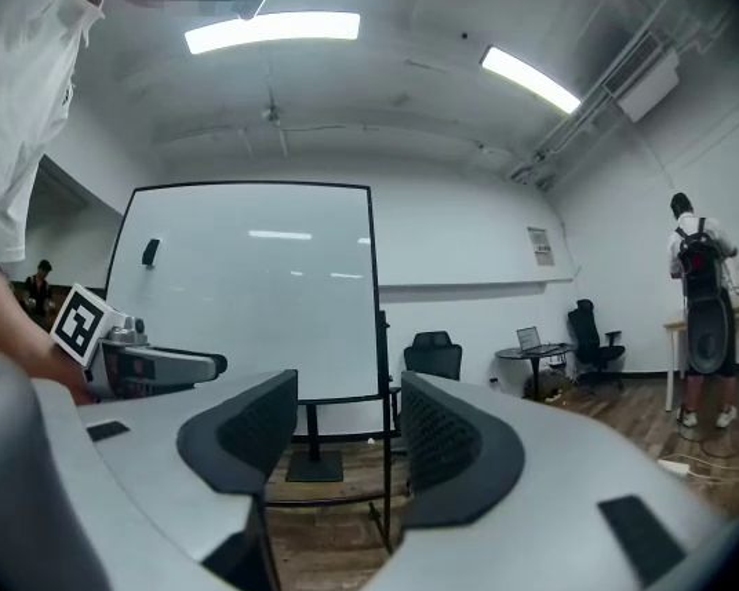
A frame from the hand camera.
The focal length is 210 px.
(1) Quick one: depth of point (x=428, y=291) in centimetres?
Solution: 218 centimetres
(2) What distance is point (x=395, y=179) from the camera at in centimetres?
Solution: 226 centimetres
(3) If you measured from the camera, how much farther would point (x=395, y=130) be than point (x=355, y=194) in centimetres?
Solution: 103 centimetres
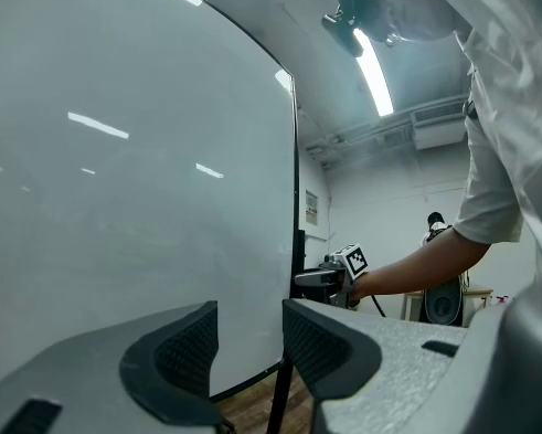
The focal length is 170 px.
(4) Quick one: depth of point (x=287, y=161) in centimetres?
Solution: 40 centimetres
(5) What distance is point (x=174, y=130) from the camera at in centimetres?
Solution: 19 centimetres
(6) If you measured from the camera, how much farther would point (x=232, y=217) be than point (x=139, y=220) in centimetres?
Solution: 10 centimetres
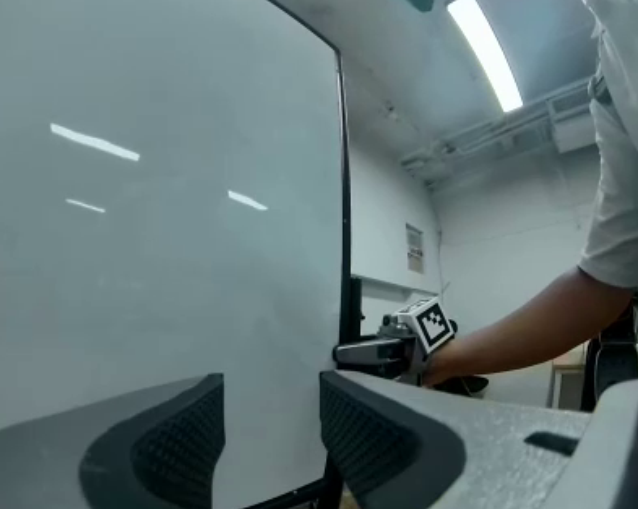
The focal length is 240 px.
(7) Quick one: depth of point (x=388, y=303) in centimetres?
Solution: 260 centimetres
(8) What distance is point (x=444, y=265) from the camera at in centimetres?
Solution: 345 centimetres
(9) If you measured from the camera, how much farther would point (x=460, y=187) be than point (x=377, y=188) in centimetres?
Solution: 77 centimetres
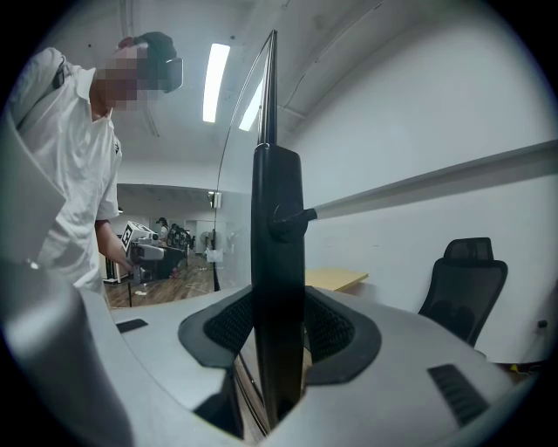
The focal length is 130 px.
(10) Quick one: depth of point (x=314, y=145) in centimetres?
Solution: 178 centimetres
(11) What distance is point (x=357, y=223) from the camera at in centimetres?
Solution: 130 centimetres
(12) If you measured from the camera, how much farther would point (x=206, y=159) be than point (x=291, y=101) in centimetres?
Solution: 116 centimetres
